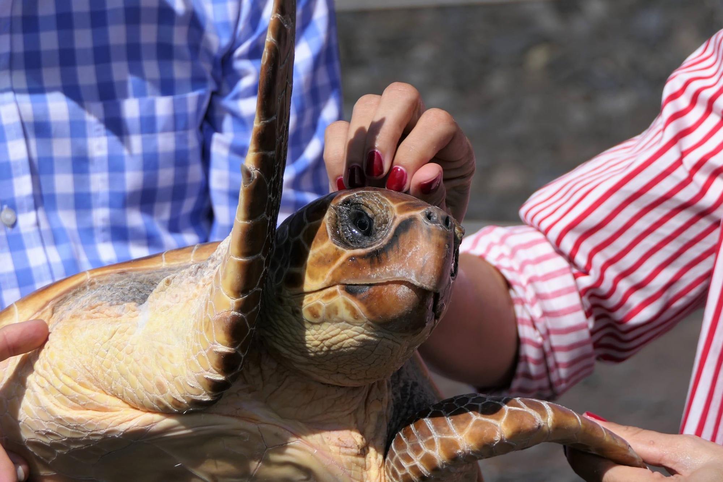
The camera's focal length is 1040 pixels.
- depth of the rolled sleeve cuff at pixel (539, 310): 0.723 m
